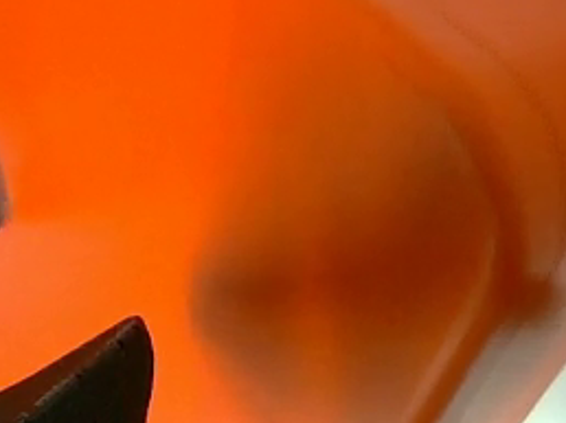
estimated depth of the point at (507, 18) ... 115 mm
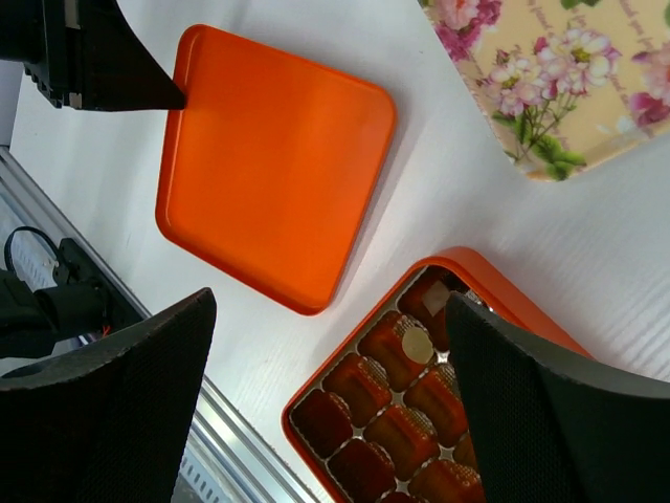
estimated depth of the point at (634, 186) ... 224 mm
